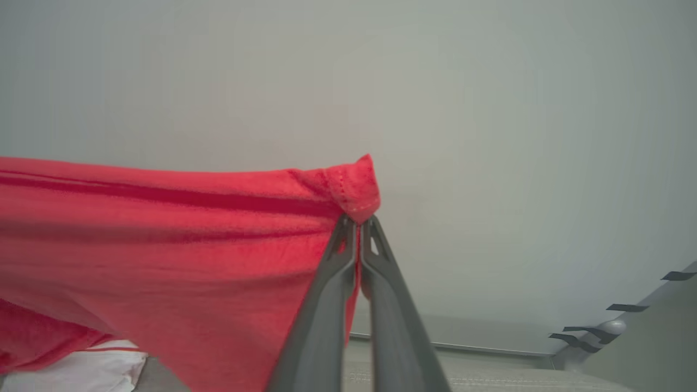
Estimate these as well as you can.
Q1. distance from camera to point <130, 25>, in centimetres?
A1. Around 26.0 cm

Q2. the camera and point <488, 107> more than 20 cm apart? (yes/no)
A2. Yes

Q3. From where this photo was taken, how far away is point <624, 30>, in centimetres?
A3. Around 24.7 cm

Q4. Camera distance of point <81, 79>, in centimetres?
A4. Around 24.1 cm

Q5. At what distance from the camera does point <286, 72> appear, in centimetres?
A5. Around 23.0 cm

